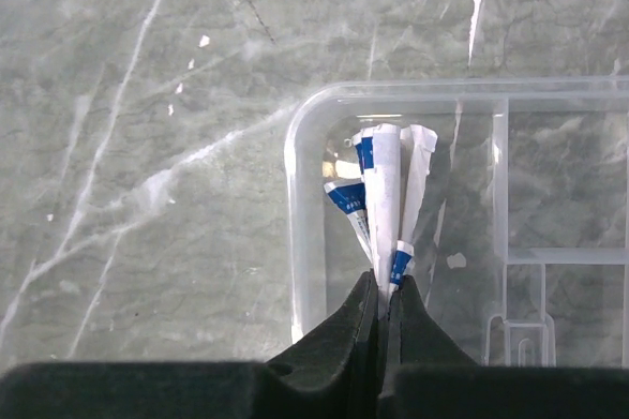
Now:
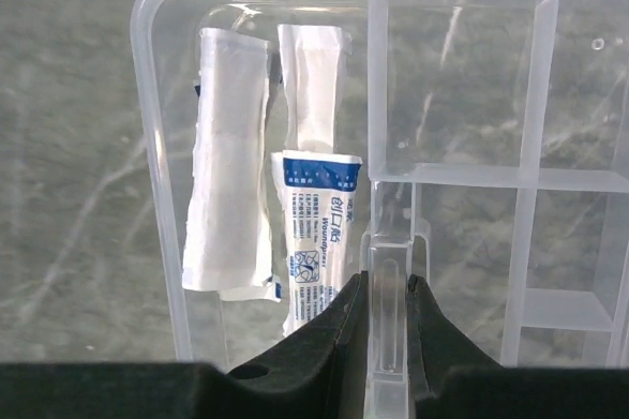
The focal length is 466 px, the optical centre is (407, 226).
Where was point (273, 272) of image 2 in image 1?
hidden
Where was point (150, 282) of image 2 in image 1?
hidden
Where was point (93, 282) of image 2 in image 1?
hidden
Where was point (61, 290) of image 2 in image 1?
out of view
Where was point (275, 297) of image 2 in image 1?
out of view
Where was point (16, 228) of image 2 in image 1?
out of view
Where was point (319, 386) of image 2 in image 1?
on the gripper
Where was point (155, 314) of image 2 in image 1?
out of view
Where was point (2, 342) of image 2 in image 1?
out of view
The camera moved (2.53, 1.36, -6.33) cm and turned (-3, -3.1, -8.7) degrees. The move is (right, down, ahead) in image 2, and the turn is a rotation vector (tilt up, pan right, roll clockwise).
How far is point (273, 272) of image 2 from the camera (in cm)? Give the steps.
Same point in image 1: hidden, so can't triangulate
Depth ≈ 17.3 cm
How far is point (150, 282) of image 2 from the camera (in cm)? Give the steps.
Same point in image 1: hidden, so can't triangulate
Depth ≈ 26.4 cm
